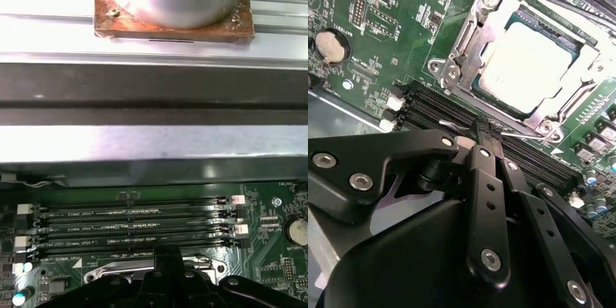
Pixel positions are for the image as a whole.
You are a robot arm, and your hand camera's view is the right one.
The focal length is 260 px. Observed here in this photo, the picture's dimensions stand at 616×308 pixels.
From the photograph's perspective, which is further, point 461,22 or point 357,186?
point 461,22

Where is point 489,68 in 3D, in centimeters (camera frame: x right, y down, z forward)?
(1.6, -5.0, 14.9)

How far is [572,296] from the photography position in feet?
0.206

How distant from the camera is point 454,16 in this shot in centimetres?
14.2

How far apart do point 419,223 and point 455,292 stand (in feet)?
0.069

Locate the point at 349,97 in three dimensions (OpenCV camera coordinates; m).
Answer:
(-0.086, -0.043, 0.193)

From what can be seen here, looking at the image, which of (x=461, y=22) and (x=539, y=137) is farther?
(x=539, y=137)

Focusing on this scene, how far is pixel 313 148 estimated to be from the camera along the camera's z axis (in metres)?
0.074

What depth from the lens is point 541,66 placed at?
141 millimetres

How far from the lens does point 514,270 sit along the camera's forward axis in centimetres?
7.4

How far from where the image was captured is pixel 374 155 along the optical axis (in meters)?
0.084

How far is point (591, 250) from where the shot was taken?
0.092 m

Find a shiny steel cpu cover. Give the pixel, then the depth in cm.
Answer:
(457, 55), 15.0 cm

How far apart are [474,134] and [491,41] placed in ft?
0.171

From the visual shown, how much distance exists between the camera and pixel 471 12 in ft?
0.442

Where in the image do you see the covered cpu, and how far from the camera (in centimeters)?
[532,62], 14.1 centimeters

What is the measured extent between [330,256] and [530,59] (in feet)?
0.428

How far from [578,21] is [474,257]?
0.420 feet

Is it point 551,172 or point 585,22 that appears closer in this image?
point 585,22
